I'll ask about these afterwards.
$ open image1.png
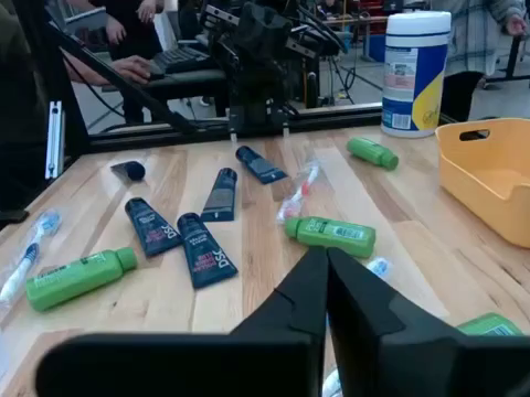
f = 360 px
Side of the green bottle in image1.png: left.
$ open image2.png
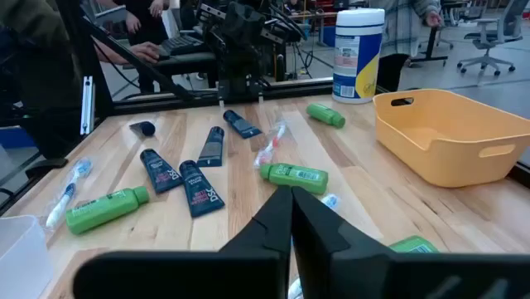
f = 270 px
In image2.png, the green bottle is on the left.
